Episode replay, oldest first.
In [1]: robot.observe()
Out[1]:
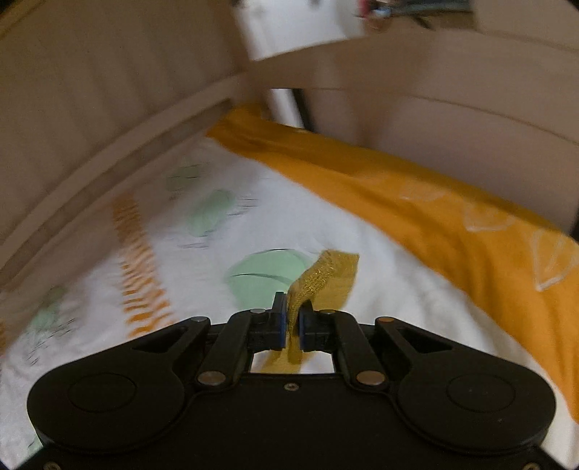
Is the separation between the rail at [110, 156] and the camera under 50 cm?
No
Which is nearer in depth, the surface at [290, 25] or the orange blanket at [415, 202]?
orange blanket at [415, 202]
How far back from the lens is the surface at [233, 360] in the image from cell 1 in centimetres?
6.4
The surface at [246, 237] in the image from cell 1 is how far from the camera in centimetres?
44.1
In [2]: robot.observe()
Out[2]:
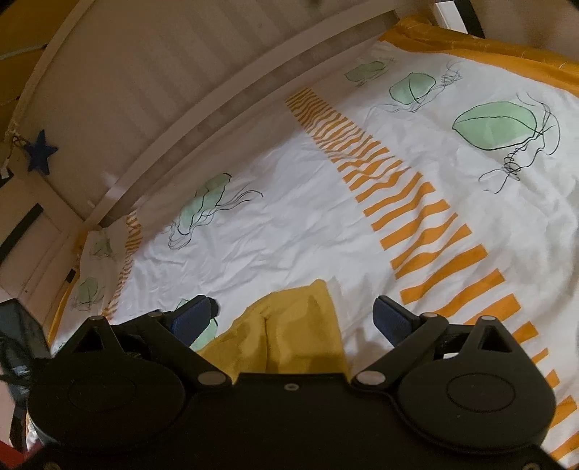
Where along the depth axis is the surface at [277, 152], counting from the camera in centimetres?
63.5
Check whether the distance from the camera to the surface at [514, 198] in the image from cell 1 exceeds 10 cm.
Yes
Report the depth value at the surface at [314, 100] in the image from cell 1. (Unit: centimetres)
59.2
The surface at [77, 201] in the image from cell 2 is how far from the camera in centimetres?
104.0
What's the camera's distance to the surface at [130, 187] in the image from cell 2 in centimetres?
99.5
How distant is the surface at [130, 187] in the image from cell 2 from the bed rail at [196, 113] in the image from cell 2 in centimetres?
44.7
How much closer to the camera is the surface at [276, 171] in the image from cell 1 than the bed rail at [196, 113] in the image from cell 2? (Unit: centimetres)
30.9
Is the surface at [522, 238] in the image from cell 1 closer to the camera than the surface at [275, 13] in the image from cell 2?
Yes
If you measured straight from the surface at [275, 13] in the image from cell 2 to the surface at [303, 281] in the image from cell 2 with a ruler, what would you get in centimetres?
88.8
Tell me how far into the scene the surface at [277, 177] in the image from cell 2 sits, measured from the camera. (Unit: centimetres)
53.7
